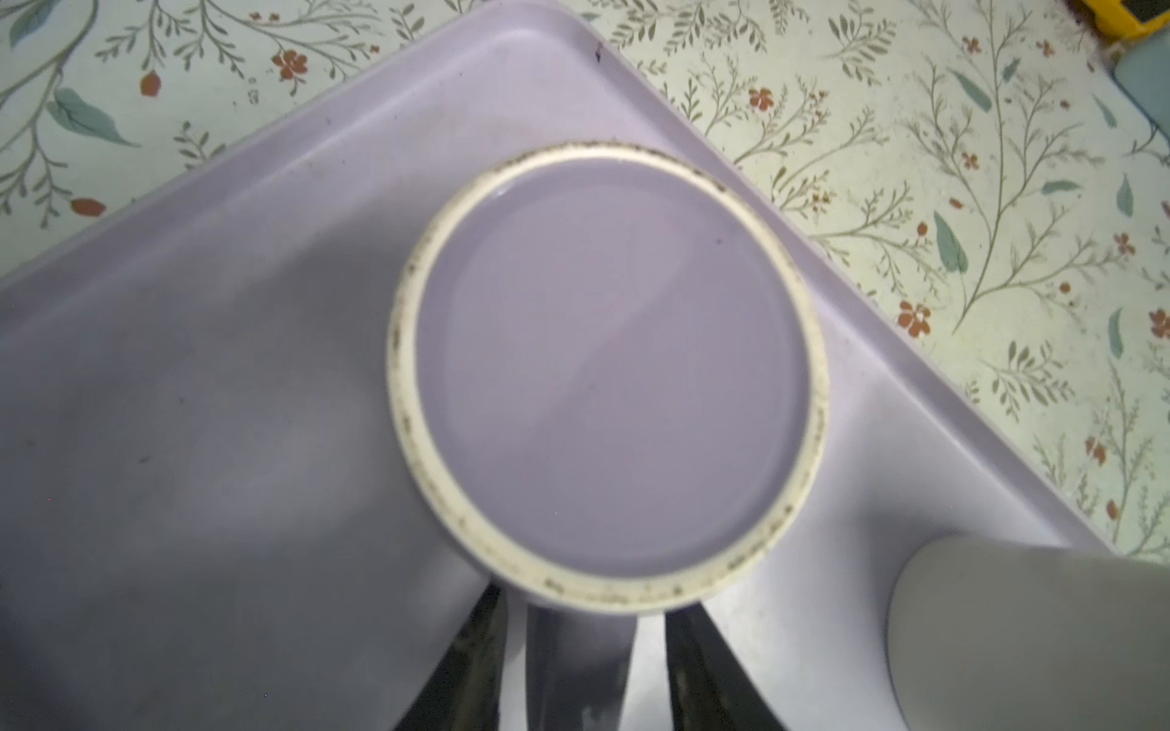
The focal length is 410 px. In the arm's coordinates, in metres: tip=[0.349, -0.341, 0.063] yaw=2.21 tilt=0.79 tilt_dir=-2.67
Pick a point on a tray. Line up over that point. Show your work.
Tray: pixel (237, 580)
Going straight down, the gripper lands at: (560, 573)
Error right in the picture: about -0.095 m
Error up in the picture: about 0.002 m
Picture right, in the arm's axes = (cos(yaw), sin(yaw)) = (cos(2.21), sin(2.21)) = (-0.597, 0.803)
Picture up, in the arm's axes = (-sin(yaw), cos(yaw)) = (-0.803, -0.597)
Move = error right * picture right + error up * picture up = -0.095 * (-0.597, 0.803) + 0.002 * (-0.803, -0.597) = (0.055, -0.077) m
New position = tip + move = (0.349, -0.341) + (0.055, -0.077) = (0.404, -0.418) m
Distance to move = sqrt(0.055^2 + (-0.077)^2) = 0.095 m
Lined up before the move (within 0.02 m)? 0.095 >= 0.02, so no
